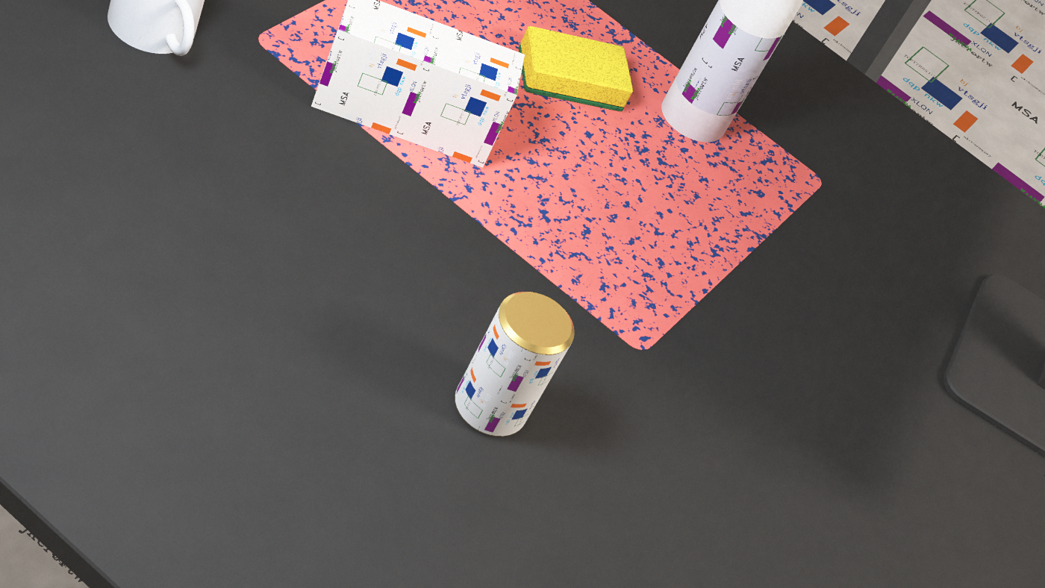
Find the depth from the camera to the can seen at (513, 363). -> Approximately 1.36 m.
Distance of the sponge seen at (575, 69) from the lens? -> About 1.75 m from the camera.
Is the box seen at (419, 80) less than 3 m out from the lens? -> yes
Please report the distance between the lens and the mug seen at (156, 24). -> The camera is 1.57 m from the mug seen at (156, 24).
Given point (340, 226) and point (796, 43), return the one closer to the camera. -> Point (340, 226) is nearer the lens.
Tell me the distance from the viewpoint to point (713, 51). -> It's roughly 1.73 m from the lens.
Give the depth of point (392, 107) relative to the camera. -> Its depth is about 1.61 m.
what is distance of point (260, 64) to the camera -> I'd estimate 1.64 m.
